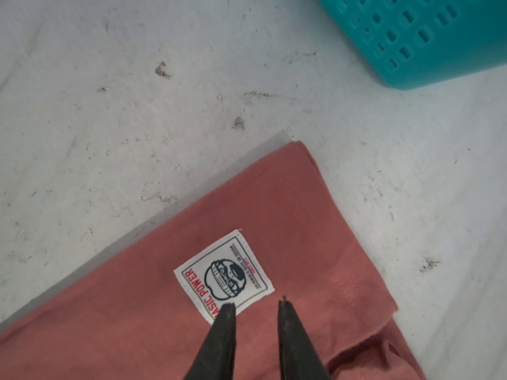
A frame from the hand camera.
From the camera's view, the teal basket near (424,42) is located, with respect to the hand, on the right.
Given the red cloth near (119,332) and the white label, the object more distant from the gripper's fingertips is the red cloth.
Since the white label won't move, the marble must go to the right in the image to meet it.
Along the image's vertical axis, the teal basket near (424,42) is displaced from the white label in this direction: up.
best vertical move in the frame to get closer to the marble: up
